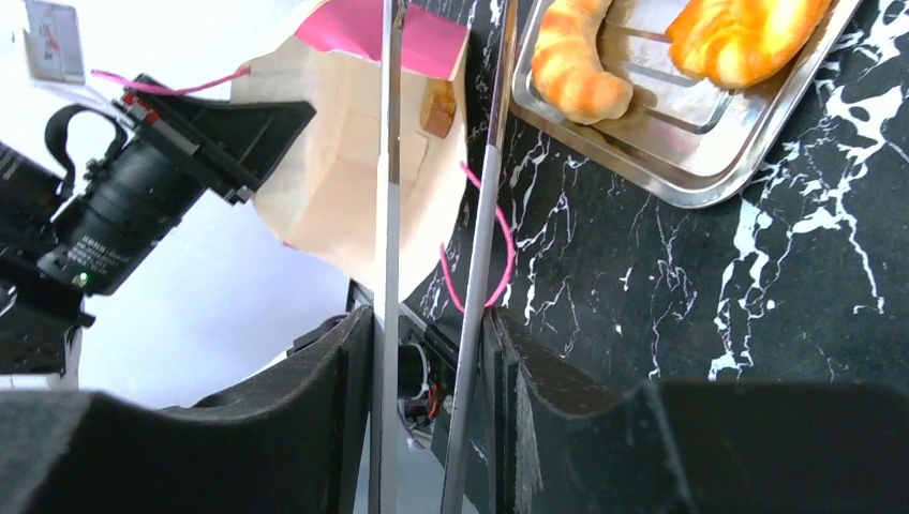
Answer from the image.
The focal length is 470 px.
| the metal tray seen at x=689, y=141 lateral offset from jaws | right: 15.1 cm |
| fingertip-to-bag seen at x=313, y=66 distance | 29.1 cm |
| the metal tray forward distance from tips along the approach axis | 14.7 cm |
